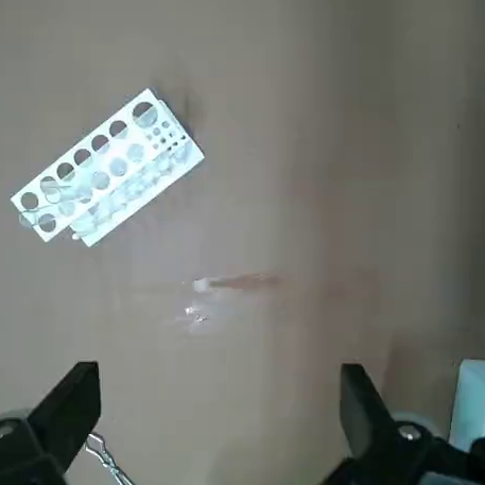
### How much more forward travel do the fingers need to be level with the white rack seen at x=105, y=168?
~0.357 m

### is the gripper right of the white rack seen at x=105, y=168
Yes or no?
yes

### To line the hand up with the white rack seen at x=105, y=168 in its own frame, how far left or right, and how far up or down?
left by 0.168 m / up by 0.089 m

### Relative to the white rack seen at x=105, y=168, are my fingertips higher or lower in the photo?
lower

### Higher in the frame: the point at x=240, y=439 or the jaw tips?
the jaw tips

